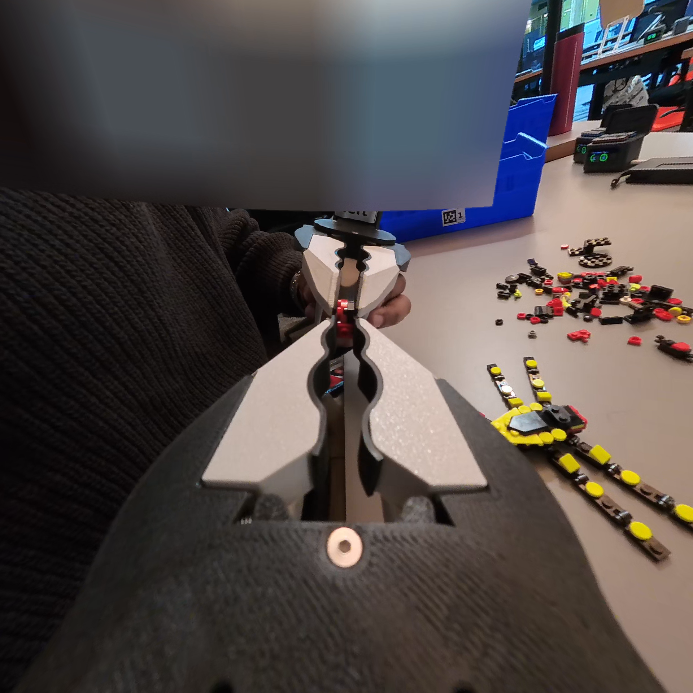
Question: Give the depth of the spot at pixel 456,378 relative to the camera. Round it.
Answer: Around 0.28 m

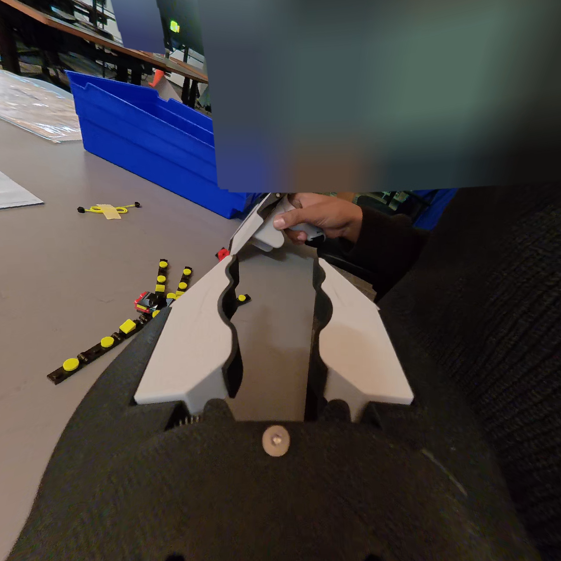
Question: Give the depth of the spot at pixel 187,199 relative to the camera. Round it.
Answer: Around 0.41 m

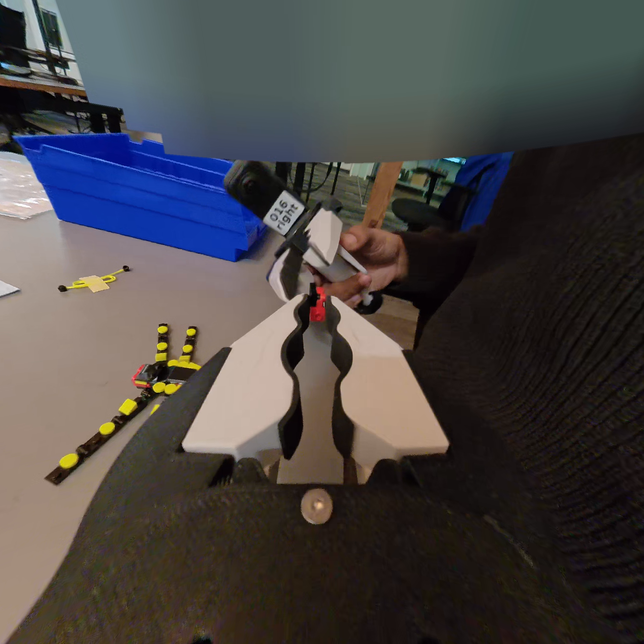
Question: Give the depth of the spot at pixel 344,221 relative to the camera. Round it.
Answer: Around 3.33 m

